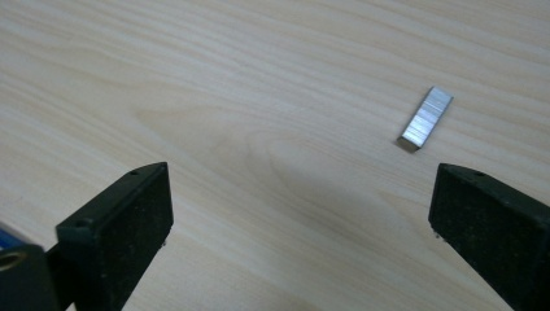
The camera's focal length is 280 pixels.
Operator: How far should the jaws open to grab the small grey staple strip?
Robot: 1.2 centimeters.
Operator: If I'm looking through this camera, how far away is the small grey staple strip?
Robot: 15.8 centimeters.
